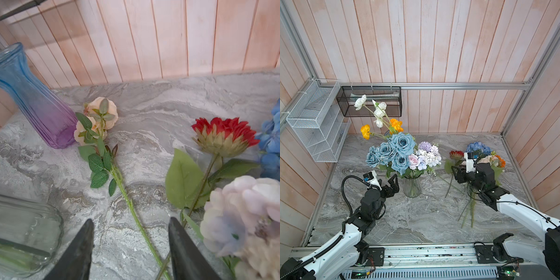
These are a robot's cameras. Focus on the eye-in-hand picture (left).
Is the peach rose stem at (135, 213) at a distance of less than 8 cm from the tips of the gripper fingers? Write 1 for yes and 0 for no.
0
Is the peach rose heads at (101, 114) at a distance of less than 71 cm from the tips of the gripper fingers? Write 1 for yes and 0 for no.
1
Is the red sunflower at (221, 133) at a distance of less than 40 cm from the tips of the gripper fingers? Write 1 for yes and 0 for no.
1
